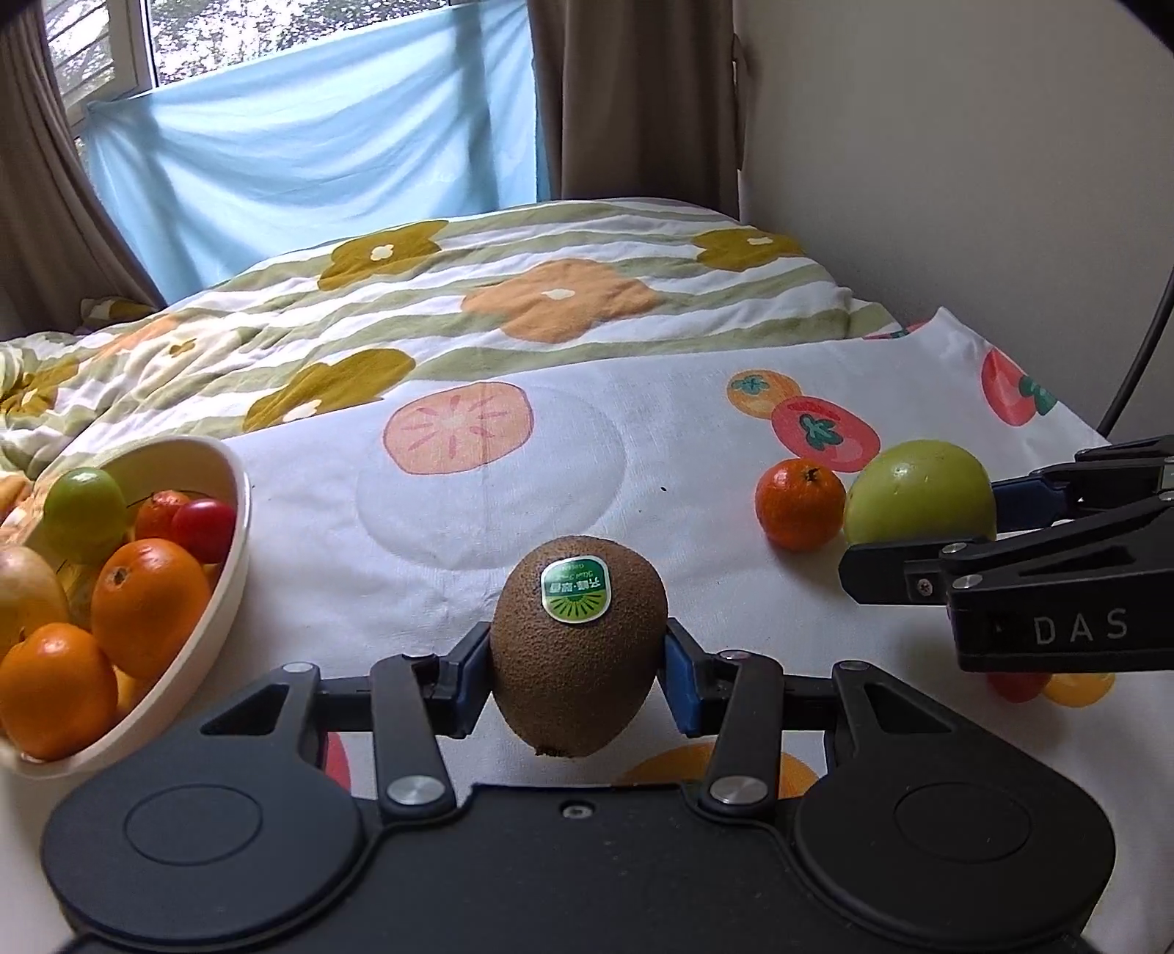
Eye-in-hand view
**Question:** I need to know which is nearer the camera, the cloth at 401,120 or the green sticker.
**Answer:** the green sticker

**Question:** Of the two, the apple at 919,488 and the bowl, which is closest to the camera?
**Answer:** the apple

